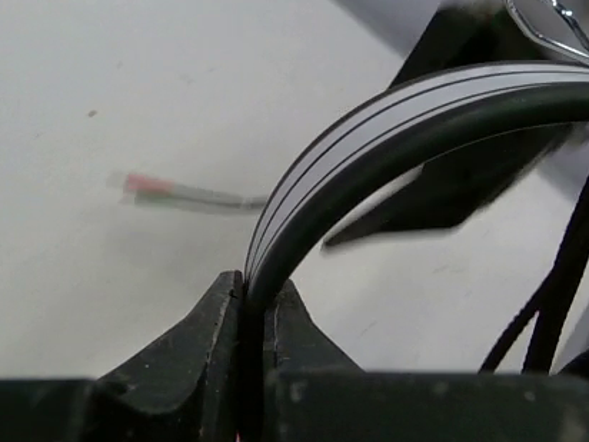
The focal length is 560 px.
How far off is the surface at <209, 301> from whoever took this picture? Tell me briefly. I'd say 12.1 cm.
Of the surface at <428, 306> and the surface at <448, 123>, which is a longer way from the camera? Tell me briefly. The surface at <428, 306>, by depth.
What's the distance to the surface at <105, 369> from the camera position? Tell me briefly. About 41.4 cm from the camera.
